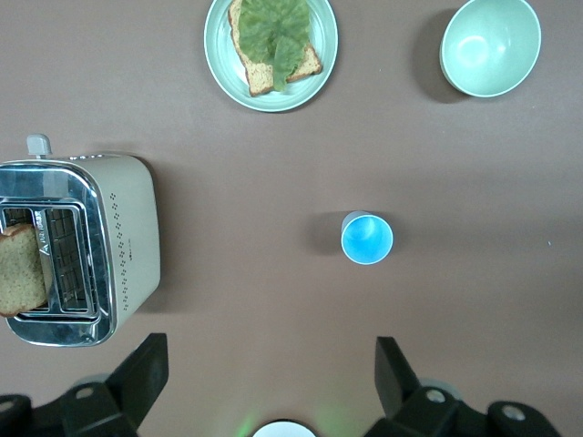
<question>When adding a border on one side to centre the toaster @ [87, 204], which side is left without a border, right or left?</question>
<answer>right</answer>
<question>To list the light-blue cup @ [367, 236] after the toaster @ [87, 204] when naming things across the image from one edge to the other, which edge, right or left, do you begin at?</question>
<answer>left</answer>
